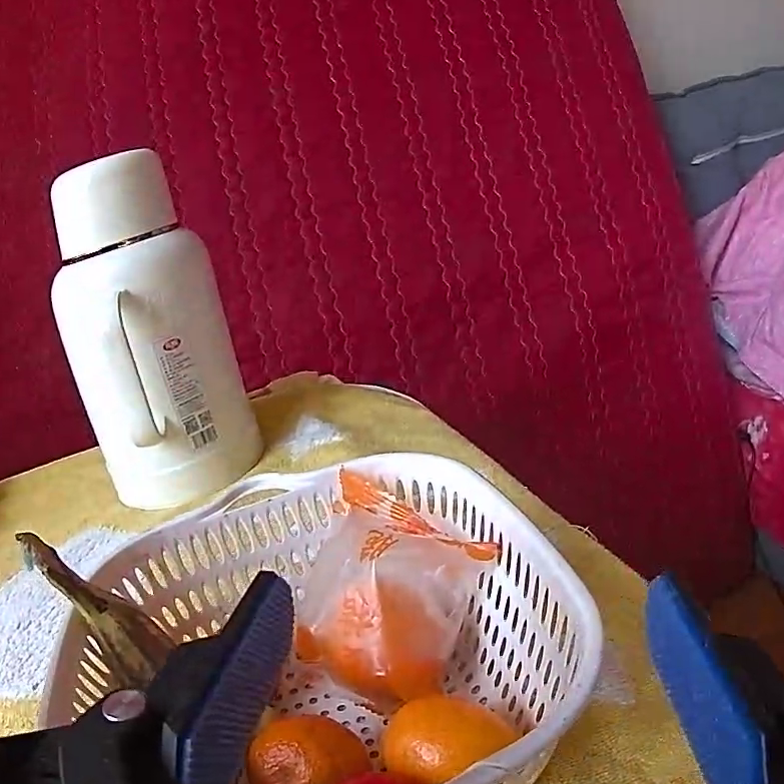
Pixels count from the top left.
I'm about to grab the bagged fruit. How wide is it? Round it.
2 inches
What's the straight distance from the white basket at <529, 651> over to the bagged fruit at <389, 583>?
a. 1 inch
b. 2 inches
b
